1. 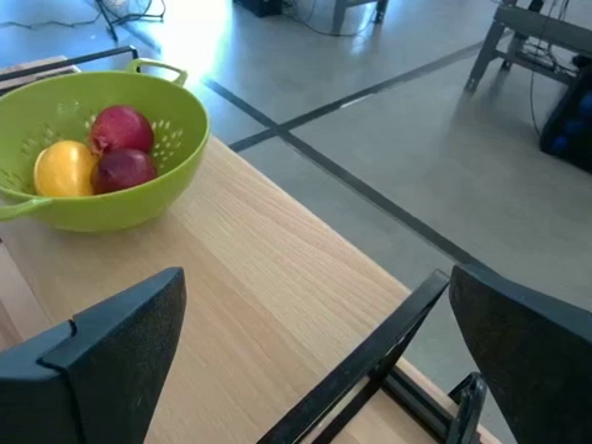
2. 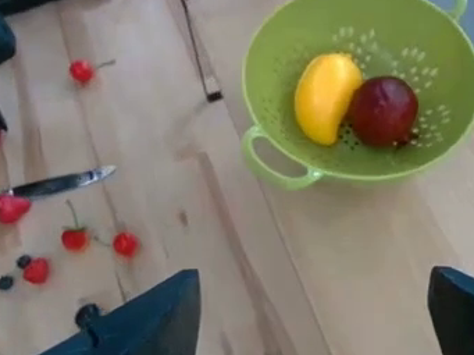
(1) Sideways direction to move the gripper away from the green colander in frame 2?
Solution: left
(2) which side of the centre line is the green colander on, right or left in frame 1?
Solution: left
